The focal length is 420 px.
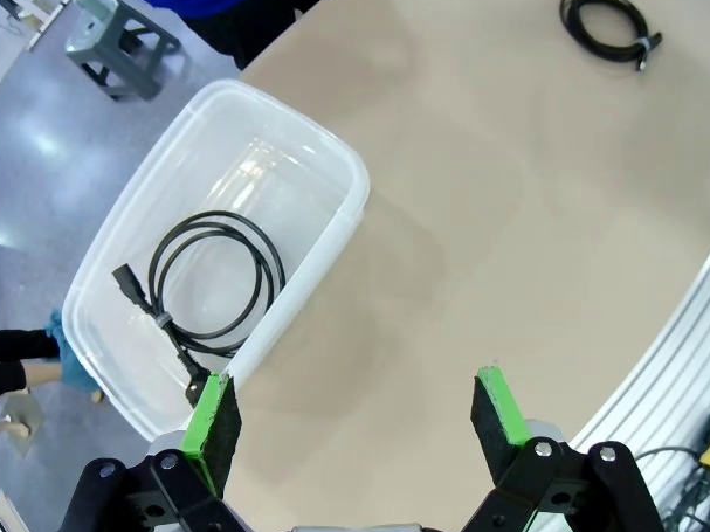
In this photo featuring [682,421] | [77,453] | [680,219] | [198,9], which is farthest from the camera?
[77,453]

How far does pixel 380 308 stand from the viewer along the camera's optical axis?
44.2 centimetres

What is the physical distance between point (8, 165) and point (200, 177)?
7.941 ft

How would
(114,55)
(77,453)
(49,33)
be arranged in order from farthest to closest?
(49,33) → (77,453) → (114,55)

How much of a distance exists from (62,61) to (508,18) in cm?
260.7

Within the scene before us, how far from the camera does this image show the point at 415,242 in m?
0.45

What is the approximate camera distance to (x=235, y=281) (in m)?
0.47

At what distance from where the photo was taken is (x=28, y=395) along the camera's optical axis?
160.5cm

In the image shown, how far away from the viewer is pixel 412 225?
1.469 feet

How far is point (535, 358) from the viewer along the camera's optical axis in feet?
1.33

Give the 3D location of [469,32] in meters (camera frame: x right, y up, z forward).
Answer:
(0.144, 0.296, 0.466)

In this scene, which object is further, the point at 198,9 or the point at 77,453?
the point at 77,453

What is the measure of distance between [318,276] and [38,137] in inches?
93.13

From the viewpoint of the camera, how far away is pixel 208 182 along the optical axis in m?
0.48

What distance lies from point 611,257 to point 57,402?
2.12 metres

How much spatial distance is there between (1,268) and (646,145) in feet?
8.77

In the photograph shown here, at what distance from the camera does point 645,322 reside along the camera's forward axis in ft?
1.26

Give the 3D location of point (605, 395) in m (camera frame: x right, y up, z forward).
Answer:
(0.266, -0.137, 0.382)

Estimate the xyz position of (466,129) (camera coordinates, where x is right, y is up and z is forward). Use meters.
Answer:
(0.125, 0.154, 0.450)

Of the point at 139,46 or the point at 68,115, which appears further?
the point at 68,115

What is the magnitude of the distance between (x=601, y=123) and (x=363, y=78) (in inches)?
11.52

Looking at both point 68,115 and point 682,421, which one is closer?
point 682,421

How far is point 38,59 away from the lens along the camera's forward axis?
200.9 centimetres
